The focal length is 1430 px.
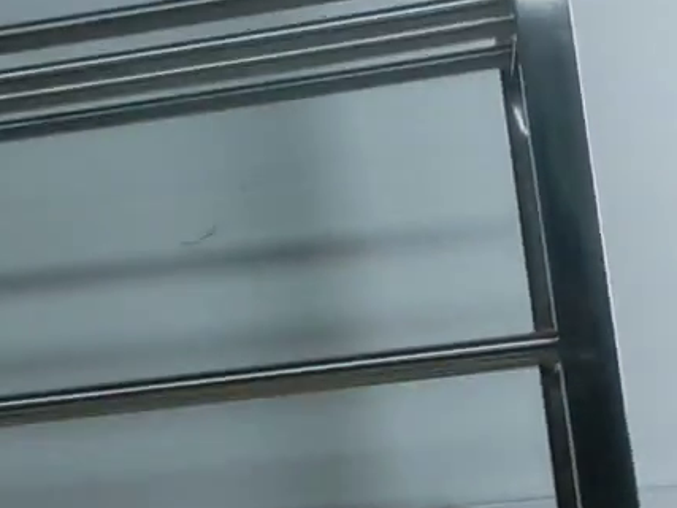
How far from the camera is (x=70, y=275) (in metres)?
0.84

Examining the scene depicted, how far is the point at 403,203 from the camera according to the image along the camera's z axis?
2.725 ft

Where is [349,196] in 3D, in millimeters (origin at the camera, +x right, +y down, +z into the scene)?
(6, -33, 834)

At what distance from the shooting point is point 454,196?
82.9 centimetres

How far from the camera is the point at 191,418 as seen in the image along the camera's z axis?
81.1 centimetres

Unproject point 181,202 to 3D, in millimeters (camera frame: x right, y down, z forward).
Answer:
(-92, -30, 841)

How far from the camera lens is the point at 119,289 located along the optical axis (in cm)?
83.8

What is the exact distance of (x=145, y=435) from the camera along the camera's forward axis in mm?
812

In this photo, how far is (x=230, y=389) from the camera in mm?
648

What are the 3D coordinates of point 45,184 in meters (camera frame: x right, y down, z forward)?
(-0.175, -0.041, 0.850)

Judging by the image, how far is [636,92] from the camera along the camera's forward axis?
843mm

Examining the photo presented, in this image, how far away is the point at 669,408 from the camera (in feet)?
2.67
